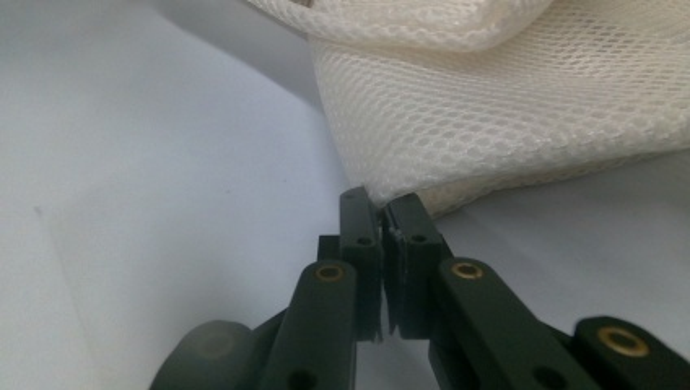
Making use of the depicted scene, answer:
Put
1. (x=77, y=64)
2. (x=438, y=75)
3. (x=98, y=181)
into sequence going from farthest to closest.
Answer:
(x=77, y=64), (x=98, y=181), (x=438, y=75)

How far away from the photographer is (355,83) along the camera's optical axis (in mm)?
123

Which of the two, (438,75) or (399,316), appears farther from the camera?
(438,75)

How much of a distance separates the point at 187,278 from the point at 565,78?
0.478 feet

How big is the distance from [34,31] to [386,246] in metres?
0.236

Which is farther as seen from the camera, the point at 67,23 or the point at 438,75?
the point at 67,23

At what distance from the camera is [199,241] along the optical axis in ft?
0.424

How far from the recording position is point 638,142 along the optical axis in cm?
9.3

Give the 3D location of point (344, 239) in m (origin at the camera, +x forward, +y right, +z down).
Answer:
(0.078, 0.000, 0.010)

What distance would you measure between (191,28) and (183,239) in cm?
11.9

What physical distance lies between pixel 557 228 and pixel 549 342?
8.2cm

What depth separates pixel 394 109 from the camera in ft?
0.343

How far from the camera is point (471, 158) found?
9.0 centimetres

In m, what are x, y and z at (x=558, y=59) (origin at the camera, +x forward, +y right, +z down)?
(0.133, 0.082, -0.052)

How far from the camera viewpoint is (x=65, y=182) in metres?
0.147

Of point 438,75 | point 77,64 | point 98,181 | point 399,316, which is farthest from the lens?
point 77,64

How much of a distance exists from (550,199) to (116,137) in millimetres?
179

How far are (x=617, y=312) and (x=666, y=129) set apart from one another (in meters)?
0.055

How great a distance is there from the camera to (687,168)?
12.5 centimetres

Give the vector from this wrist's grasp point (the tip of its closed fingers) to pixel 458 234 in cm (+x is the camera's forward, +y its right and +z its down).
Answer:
(0.6, 2.9, 0.7)

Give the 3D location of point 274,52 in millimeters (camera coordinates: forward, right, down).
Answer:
(170, -34, -68)

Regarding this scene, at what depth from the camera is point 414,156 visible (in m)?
0.094

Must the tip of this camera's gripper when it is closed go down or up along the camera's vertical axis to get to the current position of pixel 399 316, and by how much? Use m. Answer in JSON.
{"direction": "down", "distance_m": 0.020}

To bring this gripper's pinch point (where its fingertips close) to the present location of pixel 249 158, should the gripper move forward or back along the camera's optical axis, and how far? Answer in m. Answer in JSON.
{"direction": "forward", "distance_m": 0.031}

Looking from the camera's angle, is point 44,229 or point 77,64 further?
point 77,64

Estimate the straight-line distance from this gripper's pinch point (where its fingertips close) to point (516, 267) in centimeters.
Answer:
5.1

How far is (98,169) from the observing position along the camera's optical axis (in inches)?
5.85
